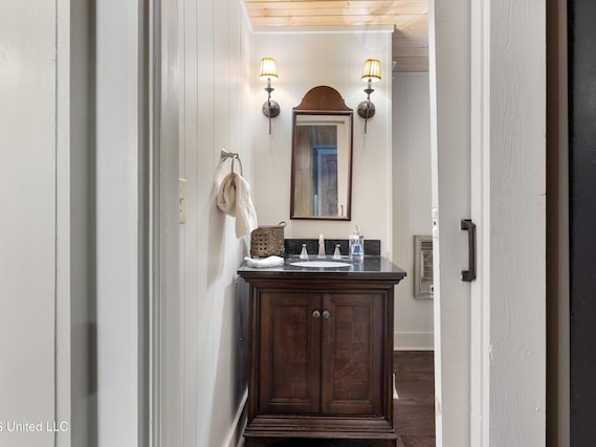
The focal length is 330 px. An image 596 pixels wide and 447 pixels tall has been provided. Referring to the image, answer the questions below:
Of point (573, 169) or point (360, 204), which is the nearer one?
point (573, 169)

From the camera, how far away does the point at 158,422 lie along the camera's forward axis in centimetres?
69

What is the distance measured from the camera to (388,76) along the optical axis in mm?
2399

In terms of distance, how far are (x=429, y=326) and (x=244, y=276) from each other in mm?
1966

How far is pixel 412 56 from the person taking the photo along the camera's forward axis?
2671mm

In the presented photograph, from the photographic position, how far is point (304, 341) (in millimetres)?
1697

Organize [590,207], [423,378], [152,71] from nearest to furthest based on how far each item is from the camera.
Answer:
1. [590,207]
2. [152,71]
3. [423,378]

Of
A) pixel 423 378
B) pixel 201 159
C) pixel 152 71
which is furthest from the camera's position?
pixel 423 378

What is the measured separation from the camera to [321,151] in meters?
2.43

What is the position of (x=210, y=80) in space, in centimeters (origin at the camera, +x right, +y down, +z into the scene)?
(-36, -58, 137)

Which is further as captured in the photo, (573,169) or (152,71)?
(152,71)

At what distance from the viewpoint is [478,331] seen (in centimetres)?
62

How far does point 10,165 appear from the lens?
0.58 m

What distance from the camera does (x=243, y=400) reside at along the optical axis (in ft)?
6.36

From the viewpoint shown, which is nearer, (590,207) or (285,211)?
(590,207)

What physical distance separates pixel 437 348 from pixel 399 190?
237 cm

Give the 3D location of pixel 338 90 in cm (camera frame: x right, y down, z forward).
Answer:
(30, -98, 244)

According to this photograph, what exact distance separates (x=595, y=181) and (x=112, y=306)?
88 cm

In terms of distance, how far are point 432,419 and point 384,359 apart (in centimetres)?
66

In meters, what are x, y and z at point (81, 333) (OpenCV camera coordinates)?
(-0.40, 0.20, 0.64)

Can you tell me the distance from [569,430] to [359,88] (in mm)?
2303

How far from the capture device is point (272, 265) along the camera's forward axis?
1.83 m

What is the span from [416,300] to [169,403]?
256 centimetres
